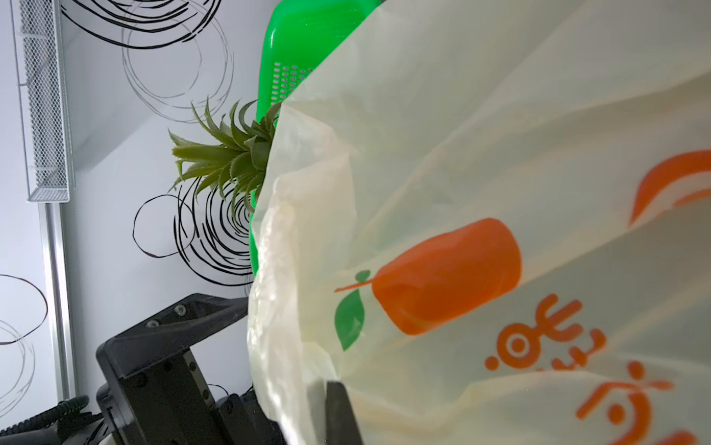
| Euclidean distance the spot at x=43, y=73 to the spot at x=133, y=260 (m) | 0.332 |
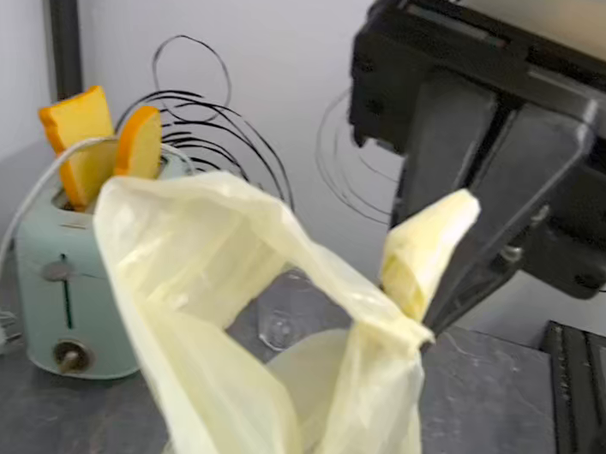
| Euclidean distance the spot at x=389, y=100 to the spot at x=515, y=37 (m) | 0.041 |
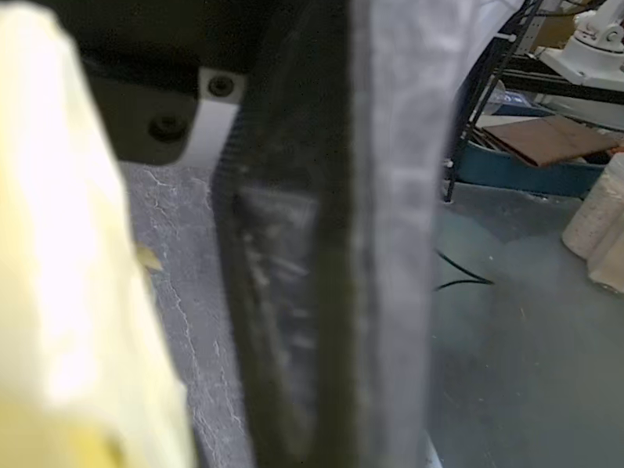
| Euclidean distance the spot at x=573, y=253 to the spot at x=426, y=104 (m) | 0.826 |
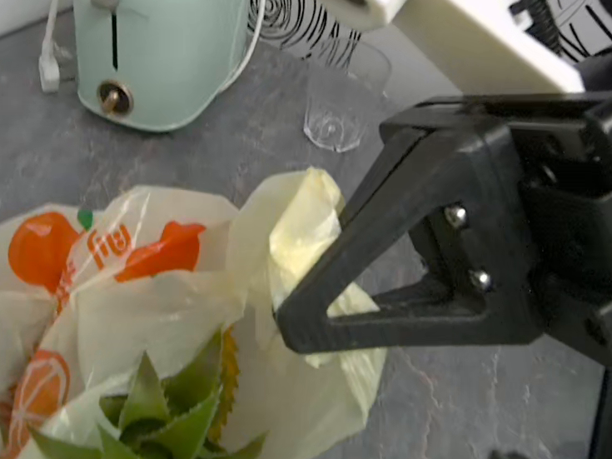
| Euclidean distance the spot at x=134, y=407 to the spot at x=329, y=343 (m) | 0.088 |
